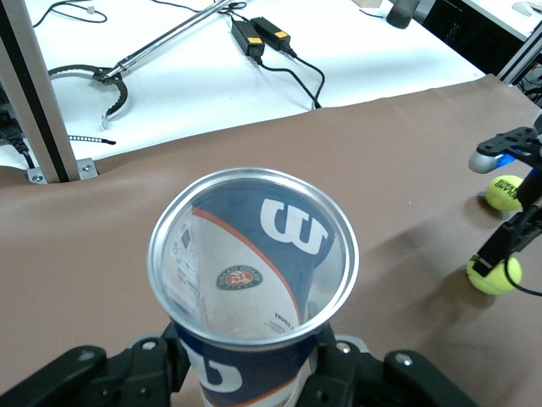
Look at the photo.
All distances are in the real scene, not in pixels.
- How far are the spot at pixel x=442, y=292 and the spot at pixel x=350, y=381 from each other?
- ~461 mm
- How far are the spot at pixel x=86, y=251 and the spot at pixel x=232, y=395 from each other?
- ~332 mm
- How far are the spot at pixel x=179, y=351 and the spot at pixel x=257, y=105 from each other?
- ~582 mm
- The spot at pixel x=179, y=351 is it farther from camera than the spot at pixel x=86, y=251? (Y/N)
- N.
- How much distance separates the camera from the spot at pixel x=350, y=381?
- About 94 mm from the camera.
